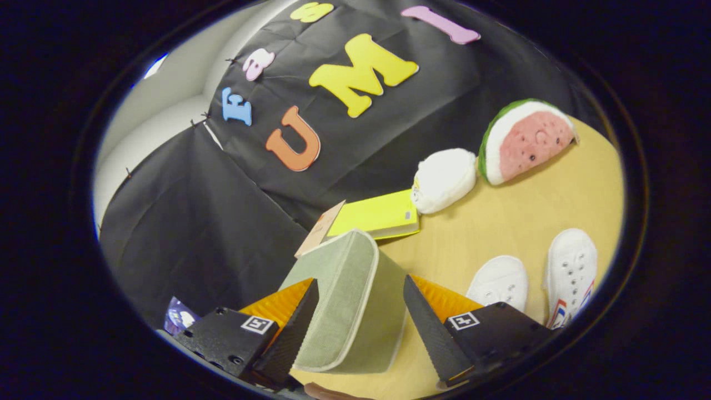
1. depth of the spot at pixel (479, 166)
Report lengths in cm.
32.9
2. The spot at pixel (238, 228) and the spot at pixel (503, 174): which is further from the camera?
spot at pixel (238, 228)
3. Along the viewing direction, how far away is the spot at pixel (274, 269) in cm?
90.1
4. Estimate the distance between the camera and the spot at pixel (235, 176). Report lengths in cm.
92.1
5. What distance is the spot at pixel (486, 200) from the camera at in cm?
31.9
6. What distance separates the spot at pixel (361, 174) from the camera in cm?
74.0
